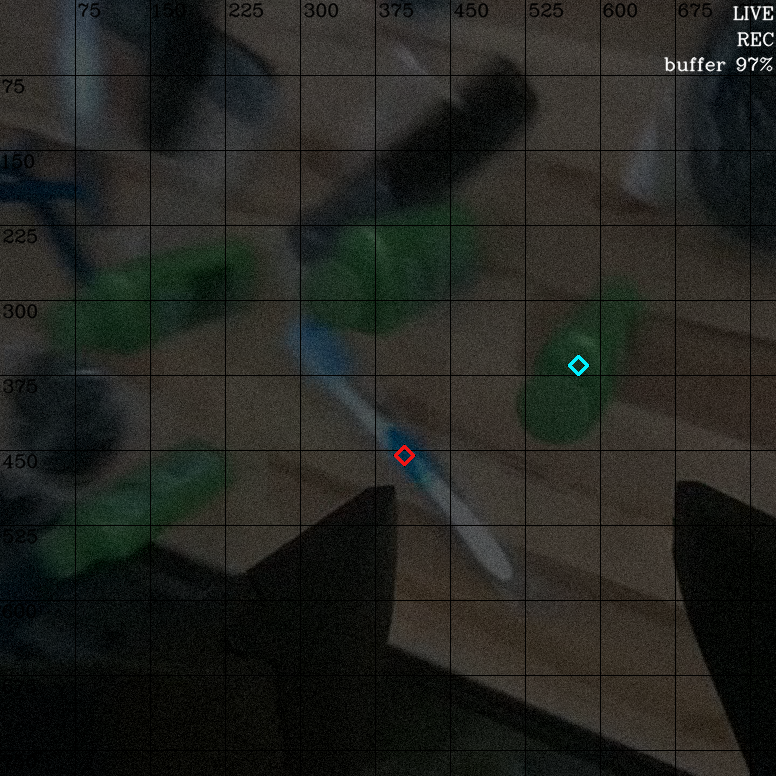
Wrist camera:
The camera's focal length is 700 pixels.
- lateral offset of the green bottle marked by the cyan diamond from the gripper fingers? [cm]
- right 1.9 cm
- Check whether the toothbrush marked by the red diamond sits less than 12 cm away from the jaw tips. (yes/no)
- no
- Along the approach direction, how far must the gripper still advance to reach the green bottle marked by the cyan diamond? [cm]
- 9.8 cm
